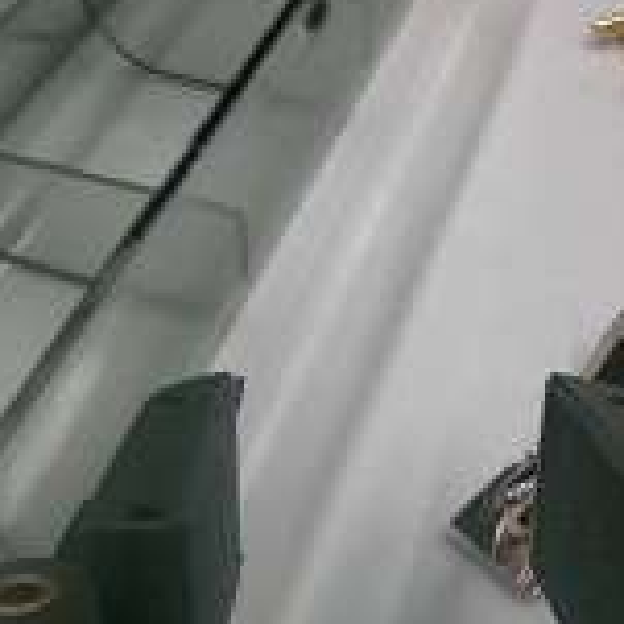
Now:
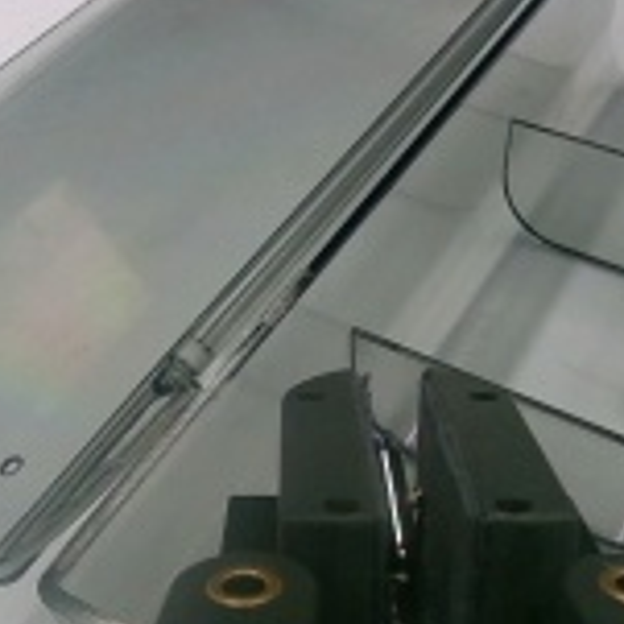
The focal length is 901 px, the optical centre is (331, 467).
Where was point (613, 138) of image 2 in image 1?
out of view
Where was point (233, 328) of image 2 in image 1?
out of view
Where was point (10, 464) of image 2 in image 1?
out of view
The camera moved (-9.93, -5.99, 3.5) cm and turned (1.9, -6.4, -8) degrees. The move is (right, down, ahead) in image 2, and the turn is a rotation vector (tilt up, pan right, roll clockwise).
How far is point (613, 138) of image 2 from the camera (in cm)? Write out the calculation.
Same point in image 1: out of view, so can't triangulate
Depth by eye ≈ 19.9 cm
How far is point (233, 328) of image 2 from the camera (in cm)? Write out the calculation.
Same point in image 1: out of view, so can't triangulate
Depth by eye ≈ 11.0 cm
